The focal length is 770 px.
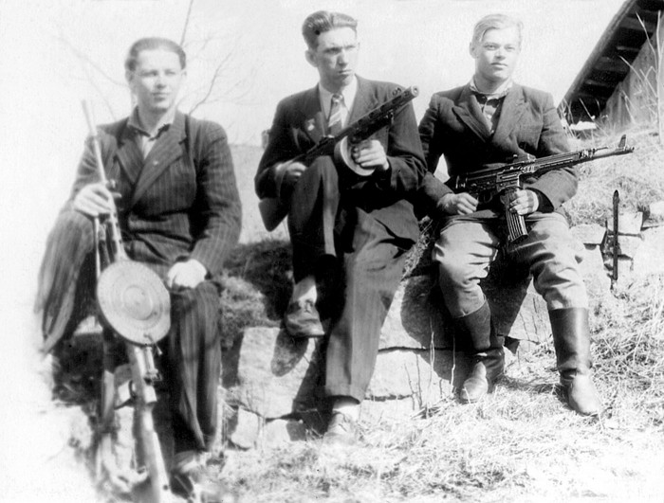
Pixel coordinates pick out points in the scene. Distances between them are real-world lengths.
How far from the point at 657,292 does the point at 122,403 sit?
10.2 feet

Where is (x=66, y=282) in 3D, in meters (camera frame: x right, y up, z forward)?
(-1.20, -0.14, 3.48)

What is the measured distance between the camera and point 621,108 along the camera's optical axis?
9406 mm

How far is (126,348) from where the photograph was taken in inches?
134

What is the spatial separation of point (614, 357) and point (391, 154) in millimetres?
1686

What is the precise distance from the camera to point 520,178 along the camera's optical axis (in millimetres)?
4441

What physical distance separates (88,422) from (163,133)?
141cm

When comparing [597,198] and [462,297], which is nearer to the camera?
[462,297]

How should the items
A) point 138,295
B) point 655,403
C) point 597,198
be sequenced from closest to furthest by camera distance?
1. point 138,295
2. point 655,403
3. point 597,198

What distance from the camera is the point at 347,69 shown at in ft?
14.0

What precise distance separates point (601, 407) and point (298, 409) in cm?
155

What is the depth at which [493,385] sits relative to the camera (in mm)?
4234

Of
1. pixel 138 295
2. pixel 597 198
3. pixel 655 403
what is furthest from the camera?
pixel 597 198

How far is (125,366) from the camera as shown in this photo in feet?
11.5

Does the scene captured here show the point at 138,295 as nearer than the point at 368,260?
Yes

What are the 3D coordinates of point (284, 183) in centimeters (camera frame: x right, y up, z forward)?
(-26, 37, 416)

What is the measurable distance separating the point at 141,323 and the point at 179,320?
0.66ft

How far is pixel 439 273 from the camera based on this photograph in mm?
4246

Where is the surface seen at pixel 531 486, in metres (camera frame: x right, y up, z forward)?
(0.90, -1.06, 3.43)

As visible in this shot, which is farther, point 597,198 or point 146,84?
point 597,198

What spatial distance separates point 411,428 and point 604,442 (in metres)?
0.94

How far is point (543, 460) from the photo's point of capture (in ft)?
11.8

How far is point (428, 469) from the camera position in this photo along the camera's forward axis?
3551 mm
